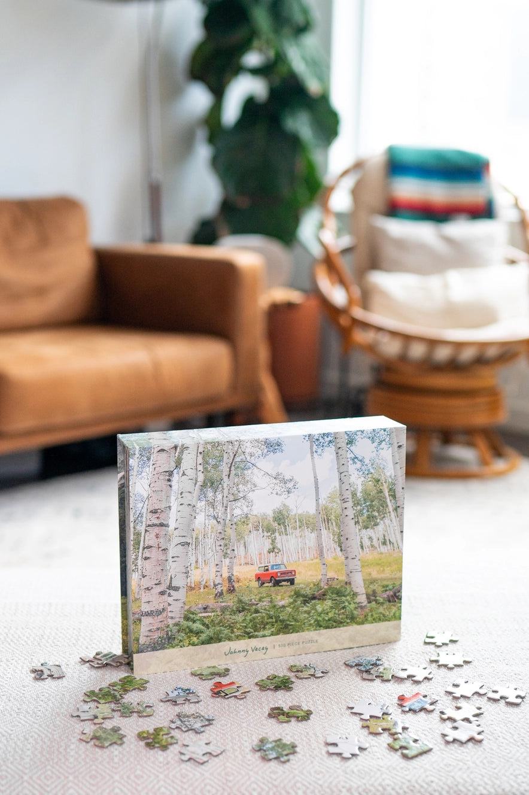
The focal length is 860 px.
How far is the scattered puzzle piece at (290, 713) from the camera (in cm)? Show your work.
Opposite edges: (267, 715), (312, 711)
True span ≈ 5.3 cm
Apparent span = √((312 - 267)² + (715 - 711)²) = 45 px
Depth = focal length · true span / apparent span = 860 · 5.3 / 45 = 101.3 cm
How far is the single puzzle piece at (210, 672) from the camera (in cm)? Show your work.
Opposite edges: (194, 675), (229, 668)
True span ≈ 4.6 cm
Apparent span = √((229 - 194)² + (675 - 668)²) = 36 px
Depth = focal length · true span / apparent span = 860 · 4.6 / 36 = 109.9 cm
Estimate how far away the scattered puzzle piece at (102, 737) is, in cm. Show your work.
Opposite edges: (80, 734), (125, 737)
True span ≈ 5.0 cm
Apparent span = √((125 - 80)² + (737 - 734)²) = 45 px
Depth = focal length · true span / apparent span = 860 · 5.0 / 45 = 95.6 cm
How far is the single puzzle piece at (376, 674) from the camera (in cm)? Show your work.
Opposite edges: (362, 673), (393, 675)
True span ≈ 4.0 cm
Apparent span = √((393 - 362)² + (675 - 673)²) = 31 px
Depth = focal length · true span / apparent span = 860 · 4.0 / 31 = 111.0 cm
